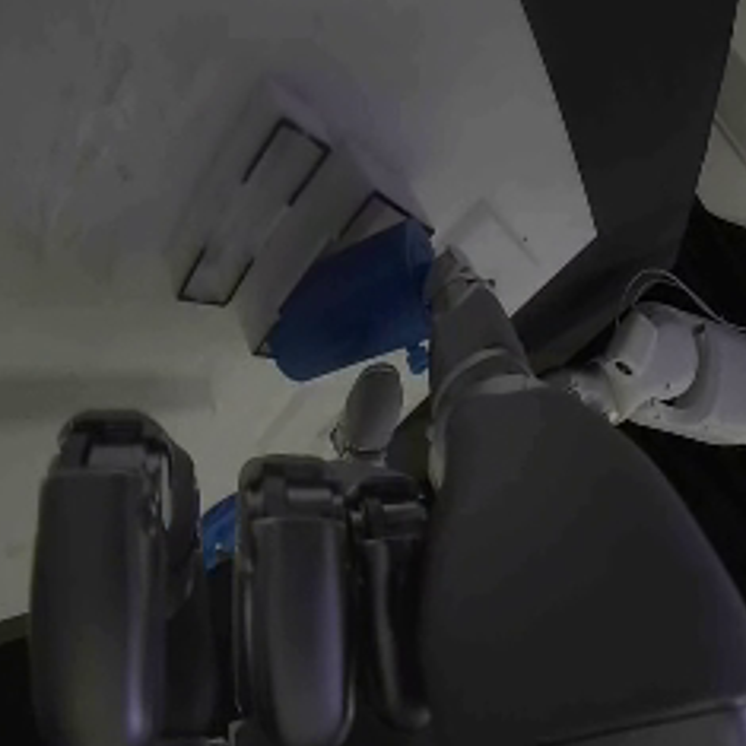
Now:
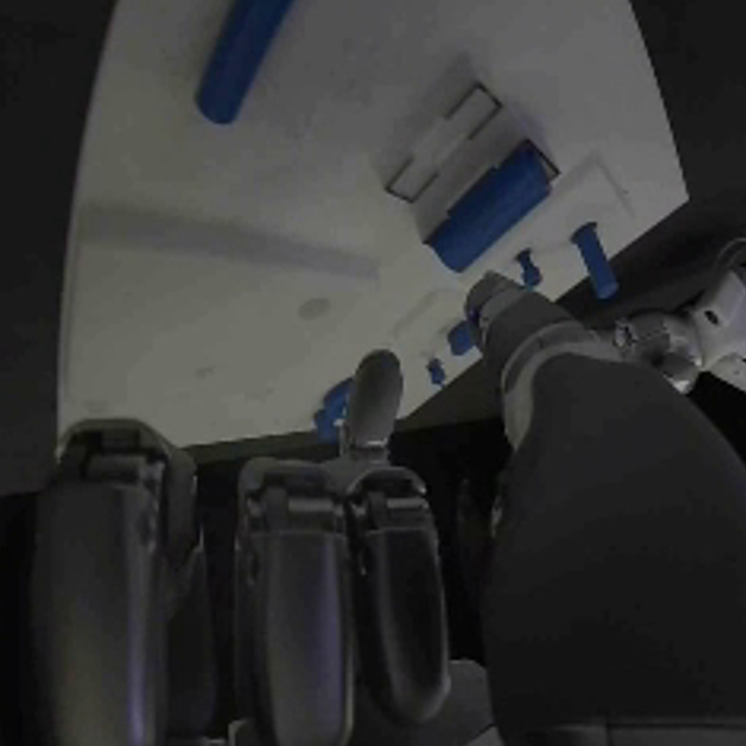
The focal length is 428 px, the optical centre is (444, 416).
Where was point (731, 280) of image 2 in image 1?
[641, 323]
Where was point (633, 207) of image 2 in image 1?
[535, 254]
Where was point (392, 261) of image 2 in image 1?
[222, 387]
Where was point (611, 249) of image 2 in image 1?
[511, 306]
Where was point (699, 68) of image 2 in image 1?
[591, 85]
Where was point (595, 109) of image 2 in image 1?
[455, 157]
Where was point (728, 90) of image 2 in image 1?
[628, 109]
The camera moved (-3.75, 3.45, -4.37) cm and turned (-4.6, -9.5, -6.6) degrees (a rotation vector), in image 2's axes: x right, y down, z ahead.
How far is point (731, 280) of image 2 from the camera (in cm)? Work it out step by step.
Match in image 1: (641, 323)
Lens distortion: too large to triangulate
Depth by eye ≈ 38.7 cm
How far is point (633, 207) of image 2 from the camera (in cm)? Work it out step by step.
Match in image 1: (535, 254)
Lens distortion: too large to triangulate
Depth by eye ≈ 30.2 cm
